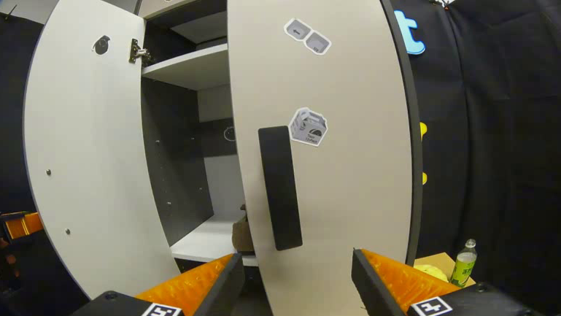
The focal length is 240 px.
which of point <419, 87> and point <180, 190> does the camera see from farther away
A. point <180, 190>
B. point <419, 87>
B. point <419, 87>
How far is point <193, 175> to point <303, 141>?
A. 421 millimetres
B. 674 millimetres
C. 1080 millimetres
A. 421 millimetres
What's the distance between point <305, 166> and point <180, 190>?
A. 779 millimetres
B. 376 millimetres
B. 376 millimetres
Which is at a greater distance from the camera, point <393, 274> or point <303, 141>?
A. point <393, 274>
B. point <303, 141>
B. point <303, 141>
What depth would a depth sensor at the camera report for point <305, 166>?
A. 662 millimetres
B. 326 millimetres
B. 326 millimetres
